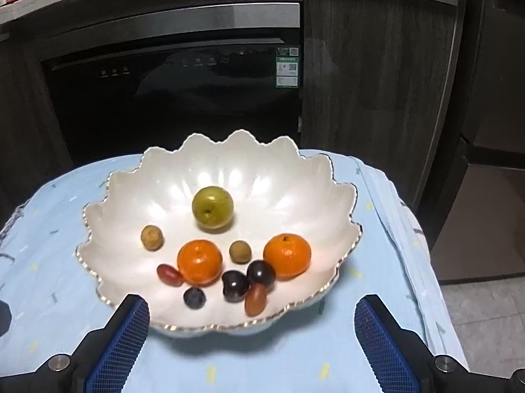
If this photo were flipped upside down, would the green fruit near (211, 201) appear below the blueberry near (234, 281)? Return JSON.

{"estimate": "yes"}

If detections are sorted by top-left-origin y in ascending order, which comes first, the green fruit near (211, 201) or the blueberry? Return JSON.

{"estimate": "the green fruit"}

